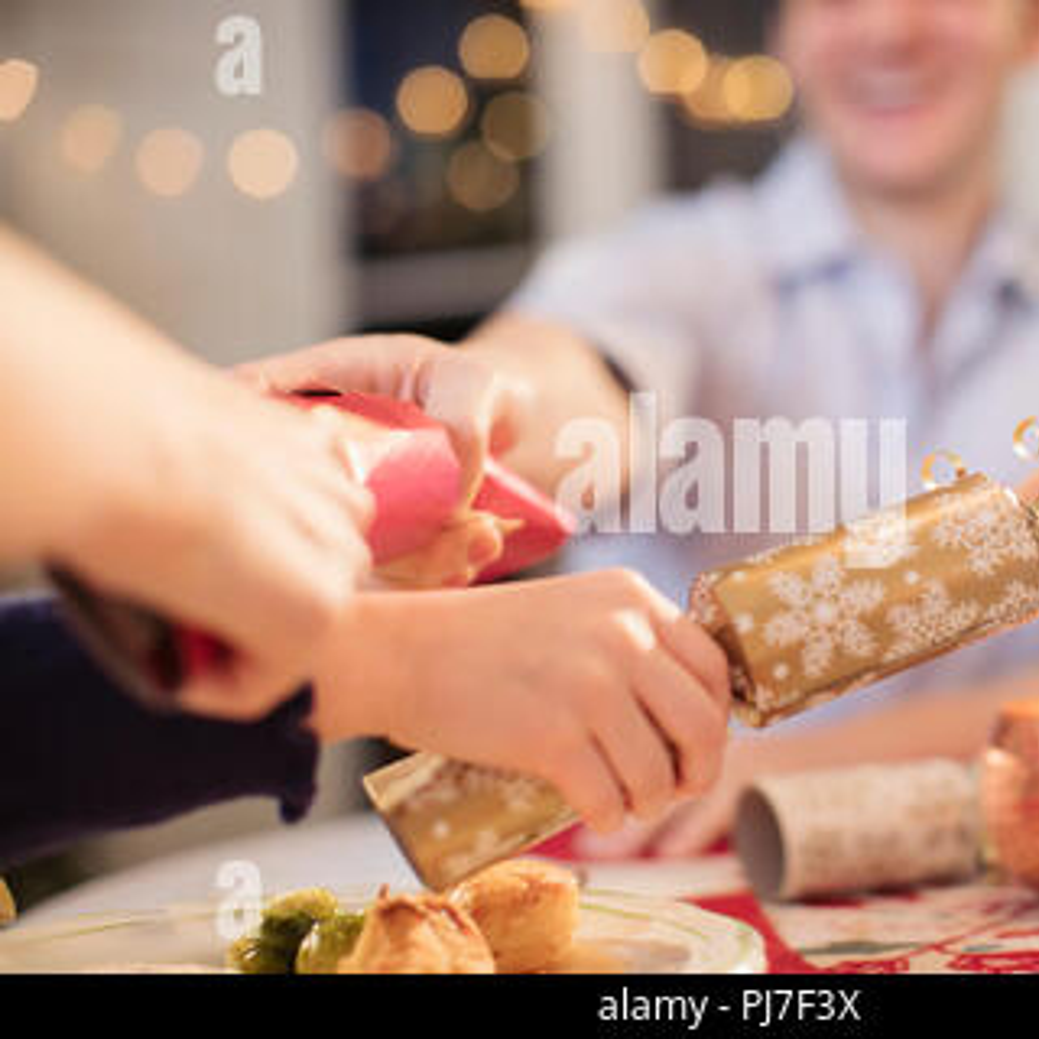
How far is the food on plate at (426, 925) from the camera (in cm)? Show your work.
Endpoints: (237, 939), (577, 939)
Actual size ≈ 8.9 cm
Size in the image = 577 - 237 = 340 px
Focal length ≈ 1450 px
Distance = focal length * actual size / size in the image = 1450 * 8.9 / 340 = 38.0 cm
